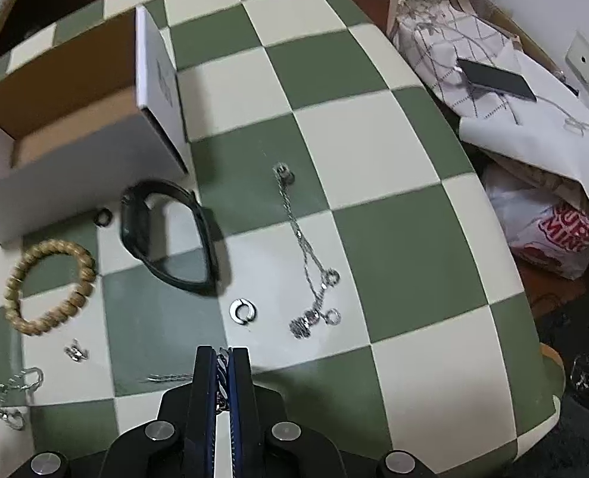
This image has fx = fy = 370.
1. Estimate the camera's range to pixel (486, 88). [m] Just the number.
0.520
2. Where along the depth axis is pixel (103, 464), counting from the camera? [m] Just the number.
0.053
3. Tell me whether pixel (343, 187) is closer to the camera than pixel (136, 389). Reply YES or NO.
NO
4. Do you think pixel (19, 211) or pixel (410, 32) is closer to the camera?
pixel (19, 211)
5. Estimate the camera's range to pixel (171, 381). [m] Just the number.
0.182
6. In three-dimensional space, how far apart are pixel (136, 389) and pixel (19, 211)? [m] Just the number.
0.146
